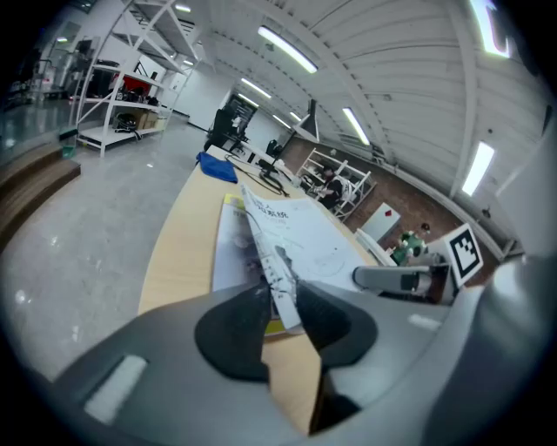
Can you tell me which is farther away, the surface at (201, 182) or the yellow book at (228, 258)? the surface at (201, 182)
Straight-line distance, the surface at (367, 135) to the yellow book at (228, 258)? 4.48 m
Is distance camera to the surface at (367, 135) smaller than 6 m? yes
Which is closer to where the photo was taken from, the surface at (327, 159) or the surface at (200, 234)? the surface at (200, 234)
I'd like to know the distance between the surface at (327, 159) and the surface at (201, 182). 5.33 m
